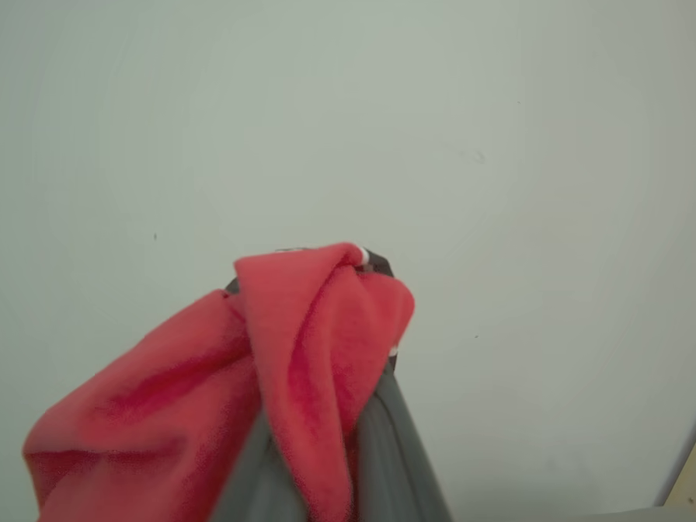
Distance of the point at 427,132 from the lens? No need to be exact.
55 cm
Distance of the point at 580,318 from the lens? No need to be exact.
68 cm
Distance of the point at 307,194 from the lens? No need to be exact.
52 cm
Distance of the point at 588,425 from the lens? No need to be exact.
74 cm
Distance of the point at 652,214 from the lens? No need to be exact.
68 cm
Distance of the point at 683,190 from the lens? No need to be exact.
69 cm
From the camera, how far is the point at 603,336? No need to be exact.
70 cm
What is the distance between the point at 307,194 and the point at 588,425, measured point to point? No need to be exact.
72 cm
